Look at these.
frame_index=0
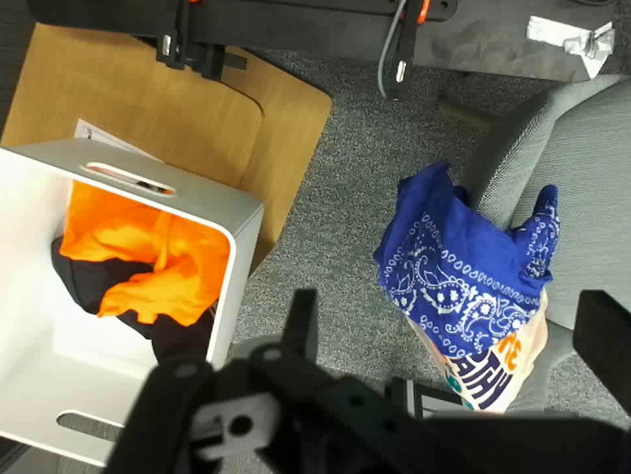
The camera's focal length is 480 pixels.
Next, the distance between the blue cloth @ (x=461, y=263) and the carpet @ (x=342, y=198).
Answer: 85.6 cm.
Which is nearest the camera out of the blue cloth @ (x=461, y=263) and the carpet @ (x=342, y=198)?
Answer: The blue cloth.
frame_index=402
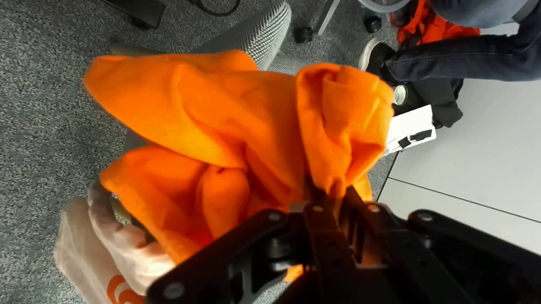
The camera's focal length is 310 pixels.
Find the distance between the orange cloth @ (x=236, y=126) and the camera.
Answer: 16.3 cm.
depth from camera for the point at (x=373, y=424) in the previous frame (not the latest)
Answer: 8.4 cm.
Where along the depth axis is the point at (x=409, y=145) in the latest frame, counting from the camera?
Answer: 154.4 cm.
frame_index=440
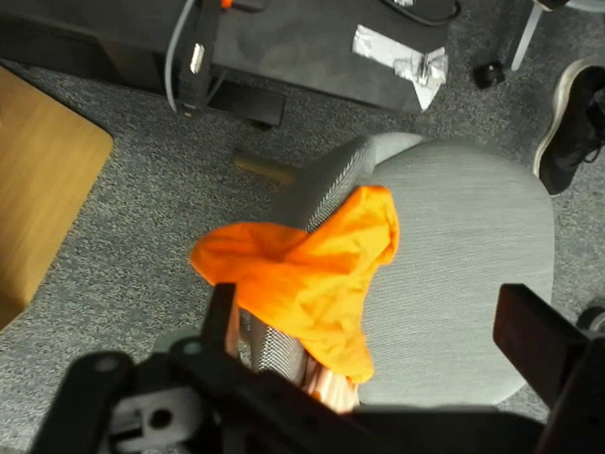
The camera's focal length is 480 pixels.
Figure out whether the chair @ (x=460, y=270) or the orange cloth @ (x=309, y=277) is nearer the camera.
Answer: The orange cloth.
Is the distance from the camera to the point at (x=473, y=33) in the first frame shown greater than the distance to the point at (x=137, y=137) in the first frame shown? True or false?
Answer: False.
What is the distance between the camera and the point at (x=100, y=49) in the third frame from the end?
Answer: 65.8 cm.
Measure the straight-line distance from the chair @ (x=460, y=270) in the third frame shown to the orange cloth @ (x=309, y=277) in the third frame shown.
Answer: 43.7 cm.
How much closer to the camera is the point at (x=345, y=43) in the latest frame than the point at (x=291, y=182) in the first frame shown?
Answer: 95.6 cm.
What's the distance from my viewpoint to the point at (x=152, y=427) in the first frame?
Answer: 9.2 cm.
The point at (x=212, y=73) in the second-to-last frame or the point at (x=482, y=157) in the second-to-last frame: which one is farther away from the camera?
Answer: The point at (x=482, y=157) in the second-to-last frame.
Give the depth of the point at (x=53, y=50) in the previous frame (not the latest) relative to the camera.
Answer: 77.6 cm.
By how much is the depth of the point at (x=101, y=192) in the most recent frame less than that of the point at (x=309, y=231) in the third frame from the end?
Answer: 31.2 cm.
